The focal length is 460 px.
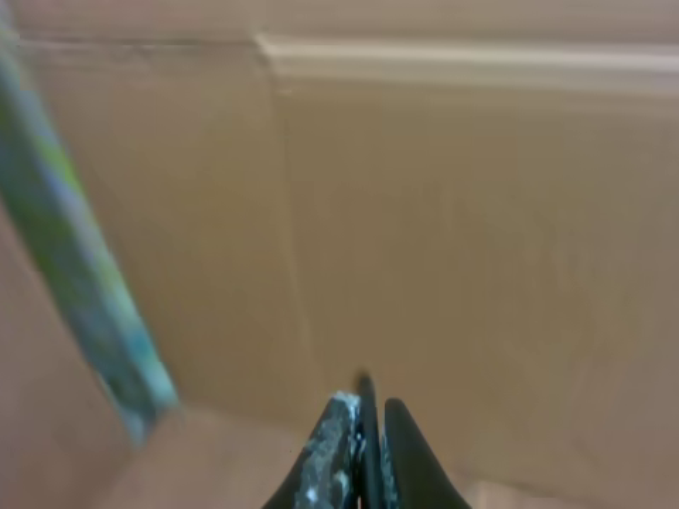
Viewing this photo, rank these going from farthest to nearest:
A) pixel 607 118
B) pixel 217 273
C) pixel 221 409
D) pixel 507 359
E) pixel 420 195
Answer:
pixel 221 409
pixel 217 273
pixel 507 359
pixel 420 195
pixel 607 118

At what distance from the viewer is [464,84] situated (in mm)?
265

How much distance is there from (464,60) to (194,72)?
180mm

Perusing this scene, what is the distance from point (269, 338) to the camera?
0.48 m

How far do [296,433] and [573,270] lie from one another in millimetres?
383

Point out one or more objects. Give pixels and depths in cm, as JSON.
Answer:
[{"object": "cardboard wall", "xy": [566, 255], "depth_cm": 30.4}]

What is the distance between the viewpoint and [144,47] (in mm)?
318

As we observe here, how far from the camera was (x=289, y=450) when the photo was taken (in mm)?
539

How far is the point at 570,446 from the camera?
418mm

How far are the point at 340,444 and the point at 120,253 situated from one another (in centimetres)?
45.1

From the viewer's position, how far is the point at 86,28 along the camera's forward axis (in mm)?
322

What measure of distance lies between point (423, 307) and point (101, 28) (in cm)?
30.8

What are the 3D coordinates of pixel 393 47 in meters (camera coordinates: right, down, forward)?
(0.033, -0.123, 0.268)

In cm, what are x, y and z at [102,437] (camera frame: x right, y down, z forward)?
(-26.5, 20.6, 53.8)

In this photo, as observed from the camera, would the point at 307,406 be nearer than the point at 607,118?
No

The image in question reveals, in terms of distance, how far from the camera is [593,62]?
0.23 m

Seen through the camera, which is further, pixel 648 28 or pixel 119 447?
pixel 119 447

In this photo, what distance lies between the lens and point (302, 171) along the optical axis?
1.106ft
